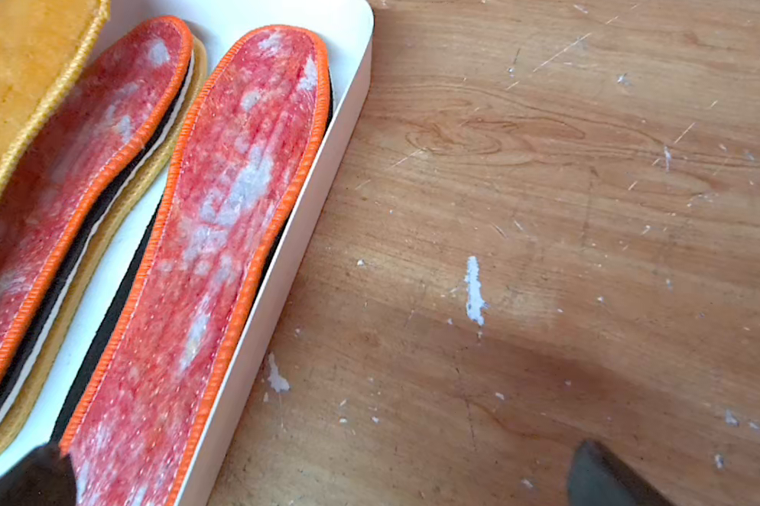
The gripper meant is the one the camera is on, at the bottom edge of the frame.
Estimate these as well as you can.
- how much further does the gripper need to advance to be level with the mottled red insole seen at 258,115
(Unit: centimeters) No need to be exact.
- 18 centimeters
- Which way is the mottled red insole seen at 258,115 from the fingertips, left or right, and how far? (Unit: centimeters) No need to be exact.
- 3 centimeters left
